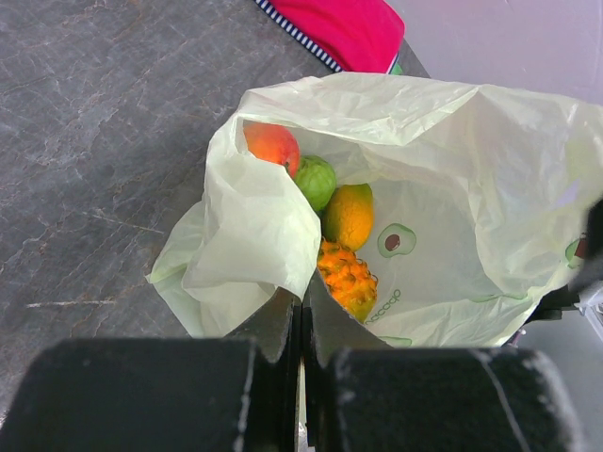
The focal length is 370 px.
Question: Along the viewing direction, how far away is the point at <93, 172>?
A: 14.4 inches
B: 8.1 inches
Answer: A

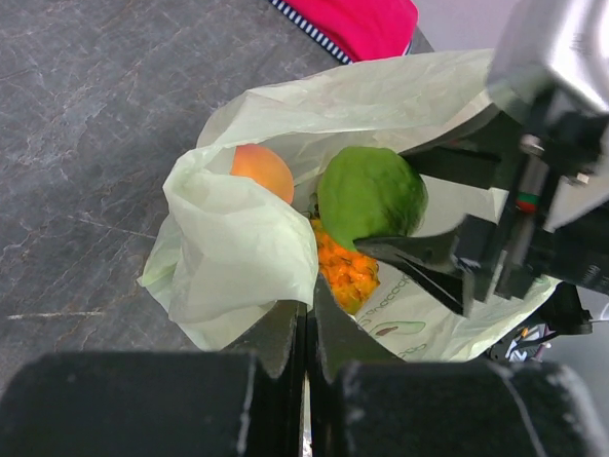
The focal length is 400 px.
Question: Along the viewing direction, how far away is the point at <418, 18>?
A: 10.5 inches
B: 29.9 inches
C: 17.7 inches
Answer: B

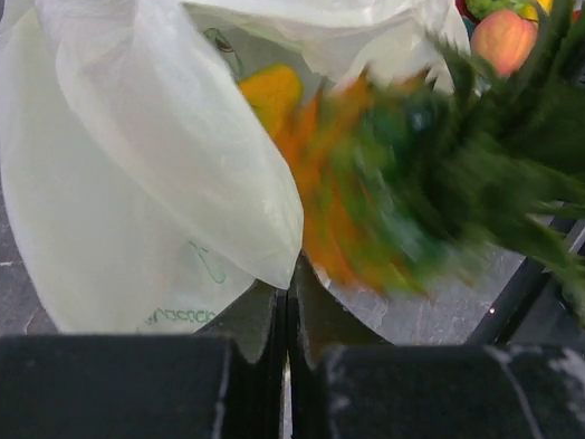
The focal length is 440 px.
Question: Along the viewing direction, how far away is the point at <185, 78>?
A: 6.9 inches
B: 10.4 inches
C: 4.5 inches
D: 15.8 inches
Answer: C

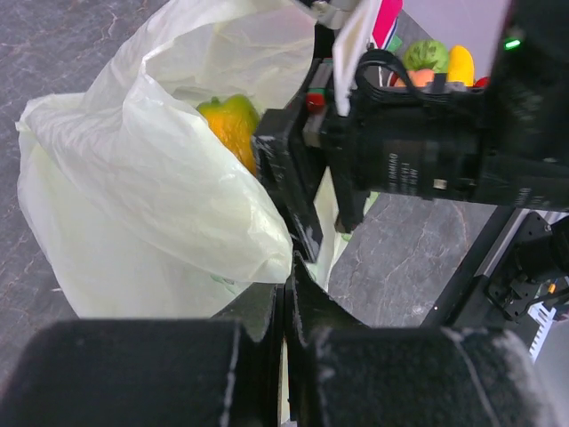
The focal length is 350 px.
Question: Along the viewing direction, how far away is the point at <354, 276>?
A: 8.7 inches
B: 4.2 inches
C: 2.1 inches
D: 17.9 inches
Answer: D

